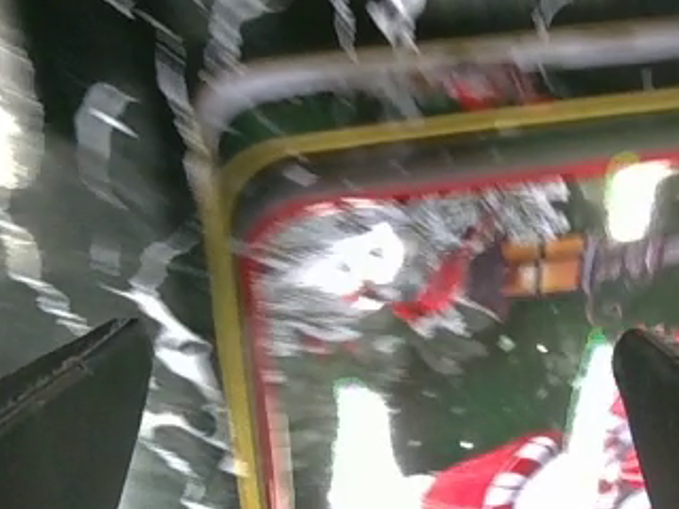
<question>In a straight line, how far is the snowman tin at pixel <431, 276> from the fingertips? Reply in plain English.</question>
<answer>Estimated at 16mm.</answer>
